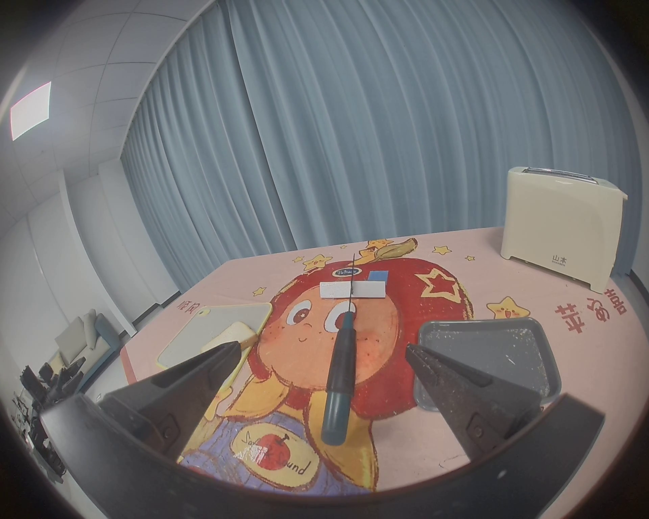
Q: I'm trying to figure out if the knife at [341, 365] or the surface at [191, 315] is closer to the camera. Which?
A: The knife at [341, 365]
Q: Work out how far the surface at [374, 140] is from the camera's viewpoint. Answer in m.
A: 0.716 meters
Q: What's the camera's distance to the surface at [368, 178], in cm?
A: 82.9 centimeters
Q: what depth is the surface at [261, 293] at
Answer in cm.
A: 39.8 centimeters
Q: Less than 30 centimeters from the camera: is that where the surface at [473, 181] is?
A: No
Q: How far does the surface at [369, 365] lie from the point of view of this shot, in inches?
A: 7.0 inches
